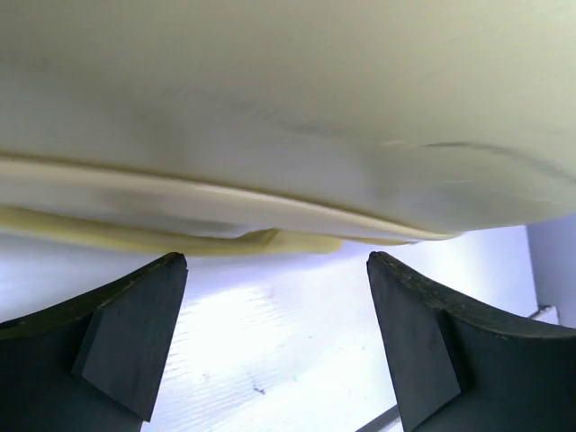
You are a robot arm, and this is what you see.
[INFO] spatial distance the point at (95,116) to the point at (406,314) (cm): 9.6
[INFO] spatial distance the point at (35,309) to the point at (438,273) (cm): 38.1
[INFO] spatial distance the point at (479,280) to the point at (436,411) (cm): 44.0
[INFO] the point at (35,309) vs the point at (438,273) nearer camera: point at (35,309)
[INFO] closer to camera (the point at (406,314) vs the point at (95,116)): point at (95,116)
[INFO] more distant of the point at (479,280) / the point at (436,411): point at (479,280)
